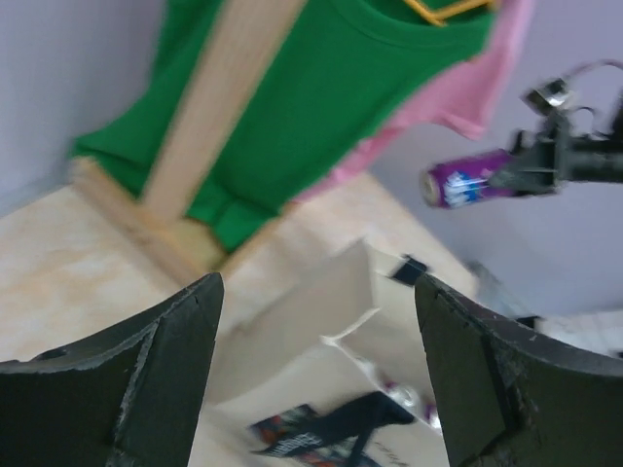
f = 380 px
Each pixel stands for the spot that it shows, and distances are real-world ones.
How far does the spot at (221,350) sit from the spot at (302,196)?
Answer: 27.9 centimeters
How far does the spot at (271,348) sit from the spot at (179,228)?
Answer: 25.3 centimeters
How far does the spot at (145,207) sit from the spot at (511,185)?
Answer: 46.8 centimeters
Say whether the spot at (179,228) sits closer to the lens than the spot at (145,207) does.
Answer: Nope
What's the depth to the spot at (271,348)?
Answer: 39.2 centimeters
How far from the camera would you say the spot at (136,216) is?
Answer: 47.1 centimeters
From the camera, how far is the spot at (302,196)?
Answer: 64.2 centimeters
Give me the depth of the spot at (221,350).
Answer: 50.1 centimeters
